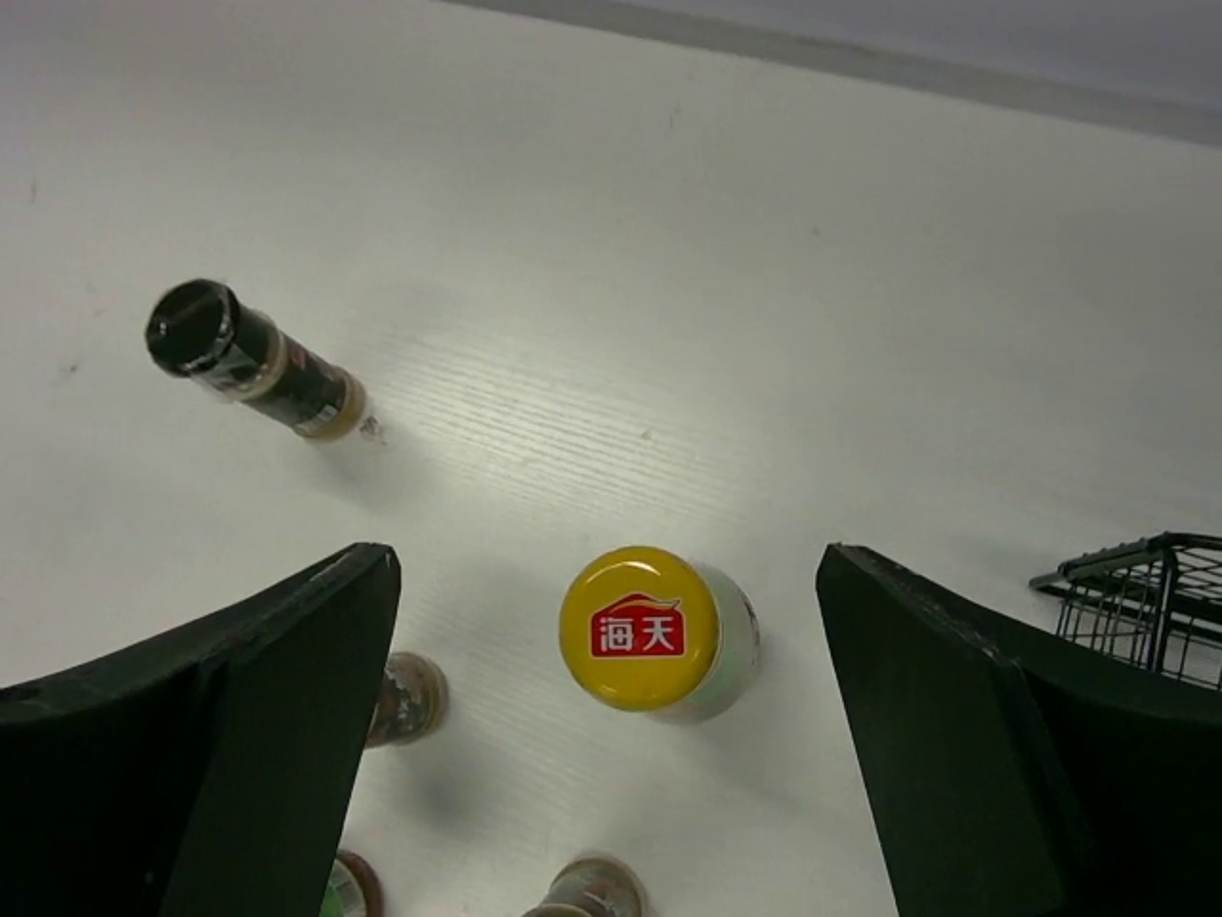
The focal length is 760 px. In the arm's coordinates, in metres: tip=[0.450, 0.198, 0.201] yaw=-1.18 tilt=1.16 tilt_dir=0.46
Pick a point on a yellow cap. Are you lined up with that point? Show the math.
Yellow cap: at (638, 612)
Where the gripper would land, going straight down: (605, 561)
Offset right in the picture ≈ 0.006 m
Offset up in the picture ≈ -0.010 m
Picture right, in the arm's axes = (cos(yaw), sin(yaw)) = (cos(-1.18), sin(-1.18)) = (0.381, -0.925)
Picture up, in the arm's axes = (-sin(yaw), cos(yaw)) = (0.925, 0.381)
Move = offset right · picture right + offset up · picture up = 0.006 · (0.381, -0.925) + (-0.010) · (0.925, 0.381) = (-0.007, -0.009) m
Target = tip + move = (0.450, 0.198) + (-0.007, -0.009) = (0.443, 0.189) m
Length of the move = √((-0.007)² + (-0.009)²) = 0.011 m
Lined up (within 0.02 m)? 0.011 < 0.02, so yes
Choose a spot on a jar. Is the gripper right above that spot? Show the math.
Jar: at (596, 887)
Where the gripper would land, going straight down: (605, 561)
Offset right in the picture ≈ -0.033 m
Offset up in the picture ≈ -0.098 m
Picture right, in the arm's axes = (cos(yaw), sin(yaw)) = (cos(-1.18), sin(-1.18)) = (0.381, -0.925)
Picture up, in the arm's axes = (-sin(yaw), cos(yaw)) = (0.925, 0.381)
Move = offset right · picture right + offset up · picture up = -0.033 · (0.381, -0.925) + (-0.098) · (0.925, 0.381) = (-0.103, -0.007) m
Target = tip + move = (0.450, 0.198) + (-0.103, -0.007) = (0.347, 0.191) m
Length of the move = √((-0.103)² + (-0.007)²) = 0.103 m
Lined up (within 0.02 m)? 0.103 ≥ 0.02, so no
